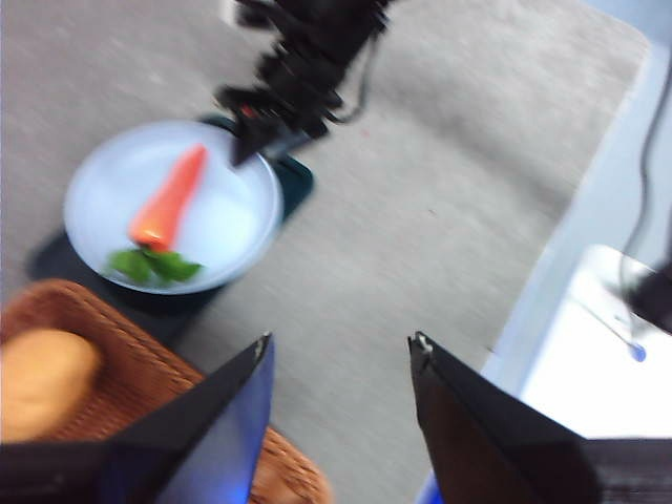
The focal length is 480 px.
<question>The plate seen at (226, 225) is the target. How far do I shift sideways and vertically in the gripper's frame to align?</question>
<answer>Left: 12.3 cm, down: 7.6 cm</answer>
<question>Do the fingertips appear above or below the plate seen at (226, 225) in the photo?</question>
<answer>Below</answer>
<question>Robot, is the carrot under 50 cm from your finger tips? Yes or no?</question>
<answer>Yes</answer>
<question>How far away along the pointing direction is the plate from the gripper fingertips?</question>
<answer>Approximately 36.1 cm</answer>
